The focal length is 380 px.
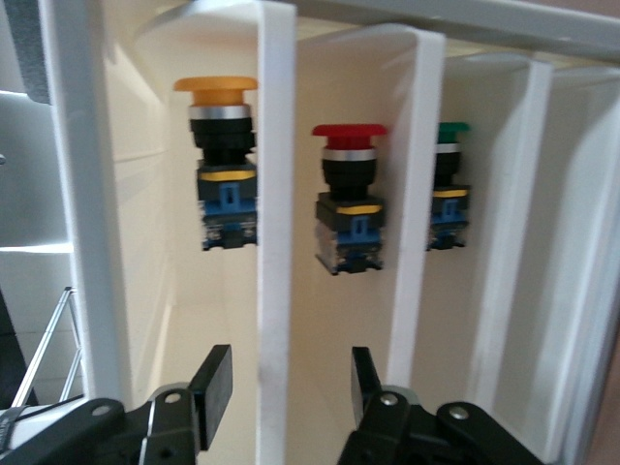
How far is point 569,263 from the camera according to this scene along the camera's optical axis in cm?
23.6

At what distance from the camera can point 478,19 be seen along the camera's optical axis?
0.156 meters

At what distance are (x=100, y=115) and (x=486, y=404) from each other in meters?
0.248

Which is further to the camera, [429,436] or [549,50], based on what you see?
[549,50]

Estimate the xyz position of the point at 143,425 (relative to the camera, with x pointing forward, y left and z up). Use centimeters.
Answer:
(10.9, 4.9, -5.5)

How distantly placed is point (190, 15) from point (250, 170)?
0.063 m

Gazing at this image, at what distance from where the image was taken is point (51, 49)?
4.75 inches

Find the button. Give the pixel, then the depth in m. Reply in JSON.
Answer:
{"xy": [221, 165], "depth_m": 0.172}

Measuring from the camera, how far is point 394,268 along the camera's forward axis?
17.9cm

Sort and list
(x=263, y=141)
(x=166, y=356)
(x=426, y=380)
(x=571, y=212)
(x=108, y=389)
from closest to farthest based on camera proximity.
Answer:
1. (x=263, y=141)
2. (x=108, y=389)
3. (x=571, y=212)
4. (x=426, y=380)
5. (x=166, y=356)

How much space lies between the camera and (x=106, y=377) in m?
0.152

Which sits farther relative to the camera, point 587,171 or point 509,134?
point 587,171

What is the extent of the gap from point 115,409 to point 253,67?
157mm

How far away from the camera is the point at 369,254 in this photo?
0.658 ft

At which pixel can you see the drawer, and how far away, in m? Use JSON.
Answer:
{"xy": [276, 242], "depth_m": 0.140}

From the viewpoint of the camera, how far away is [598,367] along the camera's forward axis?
23.4 centimetres

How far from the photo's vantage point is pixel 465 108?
22.6 cm

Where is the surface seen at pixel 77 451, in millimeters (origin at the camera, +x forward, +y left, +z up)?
(93, 59, -54)

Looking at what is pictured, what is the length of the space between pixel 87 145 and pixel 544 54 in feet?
0.686
